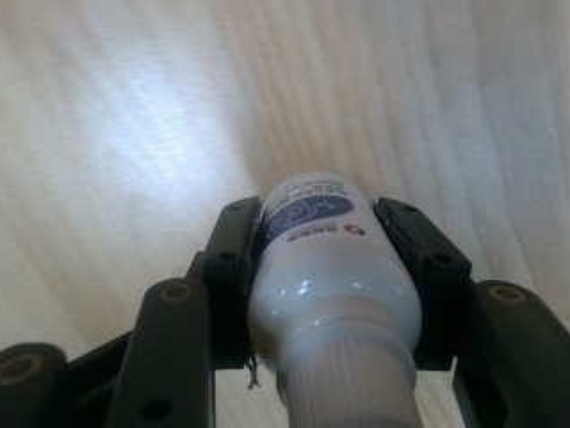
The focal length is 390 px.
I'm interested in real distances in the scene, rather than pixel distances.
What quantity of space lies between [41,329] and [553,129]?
188 mm

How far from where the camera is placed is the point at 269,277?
73 mm

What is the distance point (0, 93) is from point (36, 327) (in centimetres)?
8.3

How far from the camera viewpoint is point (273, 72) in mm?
113

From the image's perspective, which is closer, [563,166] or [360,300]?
[360,300]

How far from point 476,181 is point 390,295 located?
7.5 cm

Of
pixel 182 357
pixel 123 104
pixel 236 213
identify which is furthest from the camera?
pixel 123 104

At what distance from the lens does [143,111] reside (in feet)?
0.380

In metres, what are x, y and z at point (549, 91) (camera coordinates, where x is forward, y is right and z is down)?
(0.117, 0.079, -0.037)

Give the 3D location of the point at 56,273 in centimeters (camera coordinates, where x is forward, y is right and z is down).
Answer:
(13.4, -8.0, 2.1)

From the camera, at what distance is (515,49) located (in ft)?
0.368

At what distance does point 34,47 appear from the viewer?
0.358 ft

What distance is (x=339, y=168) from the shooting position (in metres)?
0.123

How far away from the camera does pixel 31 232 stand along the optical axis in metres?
0.128

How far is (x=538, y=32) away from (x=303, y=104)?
0.070 meters

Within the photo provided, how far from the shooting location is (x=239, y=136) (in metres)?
0.119

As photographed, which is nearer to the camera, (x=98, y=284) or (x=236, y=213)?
(x=236, y=213)

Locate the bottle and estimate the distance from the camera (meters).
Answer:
[330, 268], 0.070 meters
